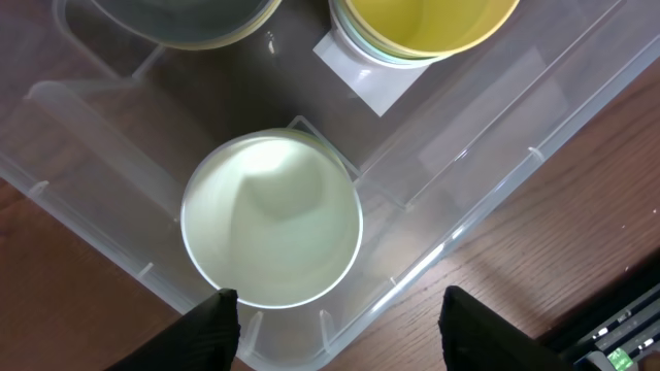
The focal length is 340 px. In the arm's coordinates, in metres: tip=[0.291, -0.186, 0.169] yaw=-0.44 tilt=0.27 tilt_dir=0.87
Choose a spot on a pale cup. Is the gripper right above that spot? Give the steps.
Pale cup: pixel (270, 218)
Spot straight below the gripper: (320, 233)
Gap right in the picture ~ -0.024 m
Gap up in the picture ~ 0.005 m
Picture right, in the arm's axes = (cos(yaw), sin(yaw)) = (cos(-0.44), sin(-0.44)) = (0.905, -0.426)
Picture up, in the arm's axes = (-sin(yaw), cos(yaw)) = (0.426, 0.905)
Move = gap right * picture right + gap up * picture up = -0.024 * (0.905, -0.426) + 0.005 * (0.426, 0.905) = (-0.020, 0.015) m
Target = tip + move = (0.291, -0.186) + (-0.020, 0.015) = (0.271, -0.171) m
Distance to move = sqrt((-0.020)**2 + 0.015**2) = 0.025 m
Lined up (within 0.02 m)? 0.025 >= 0.02, so no
